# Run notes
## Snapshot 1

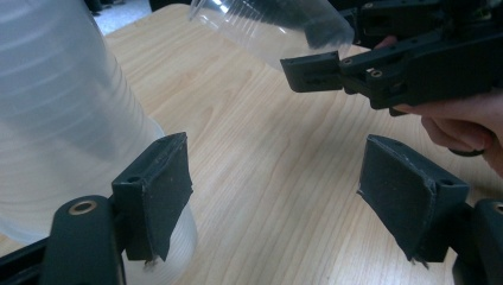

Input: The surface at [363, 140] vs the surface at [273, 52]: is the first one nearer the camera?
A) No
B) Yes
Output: A
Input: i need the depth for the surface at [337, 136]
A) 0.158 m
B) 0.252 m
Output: B
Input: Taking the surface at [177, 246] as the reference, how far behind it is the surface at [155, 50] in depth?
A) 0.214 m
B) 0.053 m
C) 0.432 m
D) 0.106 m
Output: A
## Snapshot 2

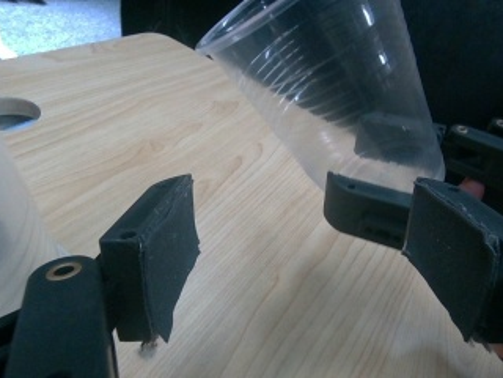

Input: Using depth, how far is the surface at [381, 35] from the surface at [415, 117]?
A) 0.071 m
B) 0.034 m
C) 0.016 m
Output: B
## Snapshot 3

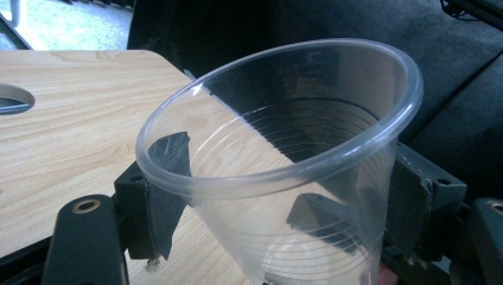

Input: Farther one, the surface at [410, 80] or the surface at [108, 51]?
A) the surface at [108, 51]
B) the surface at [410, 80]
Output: A
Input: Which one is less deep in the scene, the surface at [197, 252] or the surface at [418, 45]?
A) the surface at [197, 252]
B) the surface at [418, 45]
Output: A
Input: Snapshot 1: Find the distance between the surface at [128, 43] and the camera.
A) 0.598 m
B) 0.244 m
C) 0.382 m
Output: C
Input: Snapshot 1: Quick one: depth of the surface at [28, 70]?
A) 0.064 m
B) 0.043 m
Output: A
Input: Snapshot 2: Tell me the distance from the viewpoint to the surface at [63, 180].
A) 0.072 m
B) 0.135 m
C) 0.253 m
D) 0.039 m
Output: C
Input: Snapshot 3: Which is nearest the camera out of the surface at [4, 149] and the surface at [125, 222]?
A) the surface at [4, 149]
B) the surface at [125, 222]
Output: B
